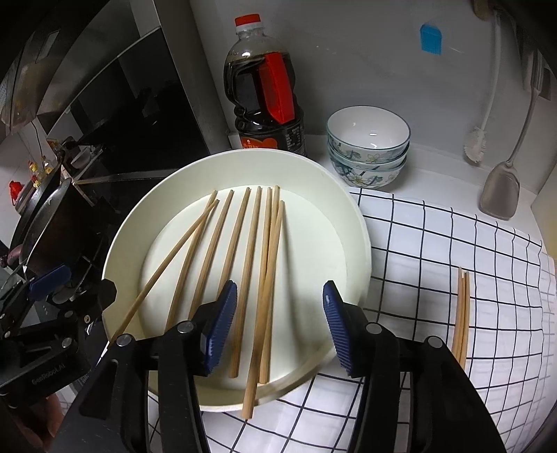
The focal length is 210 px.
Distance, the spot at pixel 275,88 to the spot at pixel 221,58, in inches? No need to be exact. 7 inches or so.
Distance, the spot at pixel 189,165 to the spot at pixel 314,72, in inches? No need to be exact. 9 inches or so.
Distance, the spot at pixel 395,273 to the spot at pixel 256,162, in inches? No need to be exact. 9 inches or so.
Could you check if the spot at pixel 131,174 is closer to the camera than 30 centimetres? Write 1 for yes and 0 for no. 0
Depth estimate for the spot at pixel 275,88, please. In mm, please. I'd estimate 208 millimetres.
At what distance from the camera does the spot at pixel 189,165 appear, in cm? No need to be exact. The depth is 27 centimetres.
